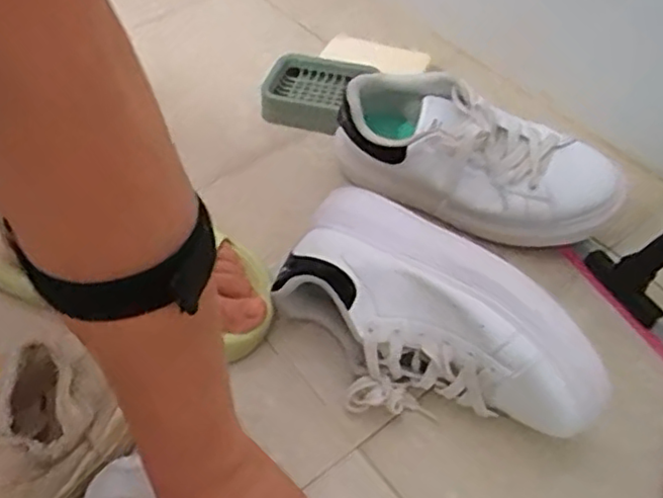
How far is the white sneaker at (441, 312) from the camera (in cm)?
49.7
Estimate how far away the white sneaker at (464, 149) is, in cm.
59.4
